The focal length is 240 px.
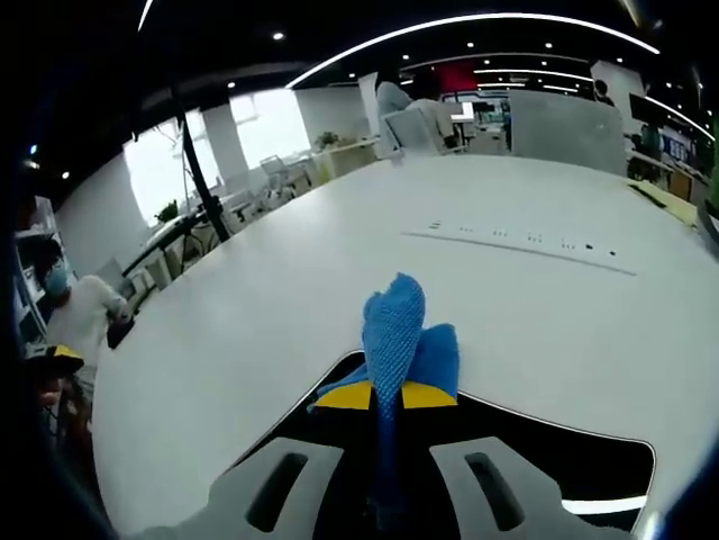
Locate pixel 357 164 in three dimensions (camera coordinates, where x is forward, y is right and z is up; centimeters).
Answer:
(357.0, -25.1, 180.9)

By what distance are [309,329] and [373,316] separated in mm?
96

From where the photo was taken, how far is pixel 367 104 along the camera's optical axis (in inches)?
189.60

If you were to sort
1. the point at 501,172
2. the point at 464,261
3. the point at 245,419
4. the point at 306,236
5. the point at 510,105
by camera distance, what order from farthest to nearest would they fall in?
1. the point at 510,105
2. the point at 501,172
3. the point at 306,236
4. the point at 464,261
5. the point at 245,419

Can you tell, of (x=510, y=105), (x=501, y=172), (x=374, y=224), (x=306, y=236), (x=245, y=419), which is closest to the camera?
(x=245, y=419)

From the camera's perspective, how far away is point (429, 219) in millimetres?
317

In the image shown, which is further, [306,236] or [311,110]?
[311,110]

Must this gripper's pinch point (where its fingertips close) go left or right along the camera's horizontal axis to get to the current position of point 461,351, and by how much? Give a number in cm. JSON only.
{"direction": "right", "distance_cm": 4.7}

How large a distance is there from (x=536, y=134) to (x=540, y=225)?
619 mm

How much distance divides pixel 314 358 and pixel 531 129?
35.21 inches

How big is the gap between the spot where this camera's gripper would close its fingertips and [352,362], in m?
0.03

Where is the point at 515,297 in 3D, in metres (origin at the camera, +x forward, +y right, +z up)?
(0.167, 0.114, -0.018)

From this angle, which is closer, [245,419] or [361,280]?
[245,419]

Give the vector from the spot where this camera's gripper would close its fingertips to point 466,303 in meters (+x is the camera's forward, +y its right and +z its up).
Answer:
(0.050, 0.063, 0.034)

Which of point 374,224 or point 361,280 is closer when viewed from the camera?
point 361,280

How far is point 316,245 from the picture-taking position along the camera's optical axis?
333 millimetres

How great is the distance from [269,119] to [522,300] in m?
5.24

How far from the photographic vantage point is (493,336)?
144 mm

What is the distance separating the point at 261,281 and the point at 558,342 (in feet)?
1.06

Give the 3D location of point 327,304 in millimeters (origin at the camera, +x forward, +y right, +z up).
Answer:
(218, -43, -27)

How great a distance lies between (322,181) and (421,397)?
3904 mm

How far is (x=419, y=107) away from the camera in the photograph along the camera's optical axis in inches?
52.63

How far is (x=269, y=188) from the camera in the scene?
13.218 feet

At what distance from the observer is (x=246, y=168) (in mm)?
3679

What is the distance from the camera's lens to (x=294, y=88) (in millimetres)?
3834

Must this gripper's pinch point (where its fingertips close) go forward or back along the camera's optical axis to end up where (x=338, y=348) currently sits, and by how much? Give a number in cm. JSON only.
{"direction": "forward", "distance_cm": 4.3}

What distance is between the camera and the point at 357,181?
0.64 metres
